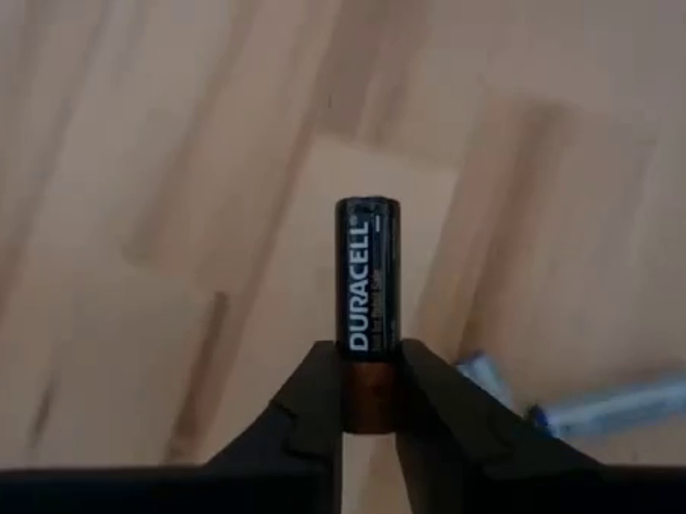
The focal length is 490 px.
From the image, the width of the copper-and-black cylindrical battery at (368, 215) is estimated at 1.2 cm.
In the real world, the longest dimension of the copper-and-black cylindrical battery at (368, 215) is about 4.6 cm.
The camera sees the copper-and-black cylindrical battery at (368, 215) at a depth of 9.7 cm.
